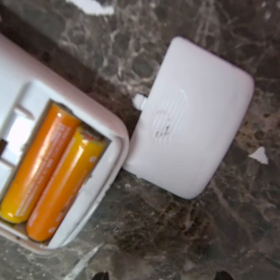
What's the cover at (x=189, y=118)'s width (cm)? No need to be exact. 4
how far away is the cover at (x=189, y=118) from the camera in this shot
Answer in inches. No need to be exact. 3
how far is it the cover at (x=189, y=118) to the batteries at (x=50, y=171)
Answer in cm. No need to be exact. 5
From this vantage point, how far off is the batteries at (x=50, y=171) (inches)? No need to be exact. 3
